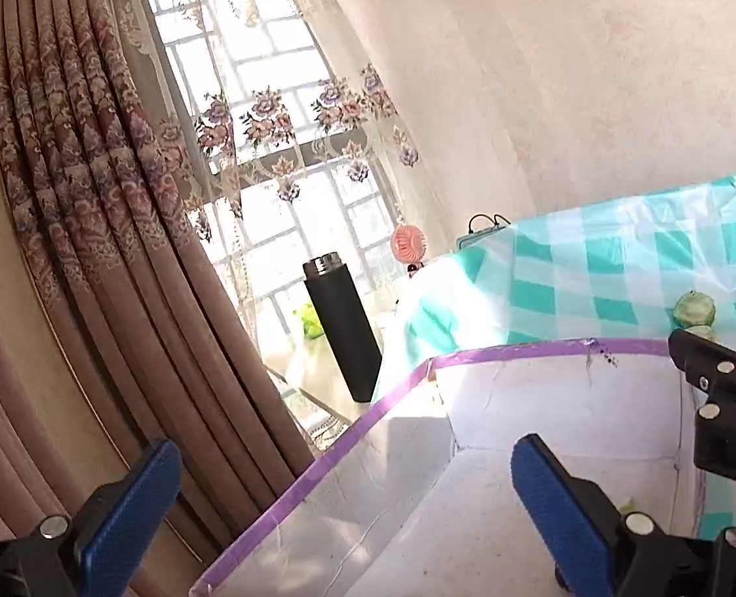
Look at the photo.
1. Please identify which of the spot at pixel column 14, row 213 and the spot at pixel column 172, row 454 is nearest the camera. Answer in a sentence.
It looks like the spot at pixel column 172, row 454 is nearer.
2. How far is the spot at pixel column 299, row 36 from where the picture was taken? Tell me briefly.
Estimated at 111.6 centimetres.
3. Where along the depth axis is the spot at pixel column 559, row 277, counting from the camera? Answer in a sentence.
I'd estimate 51.8 centimetres.
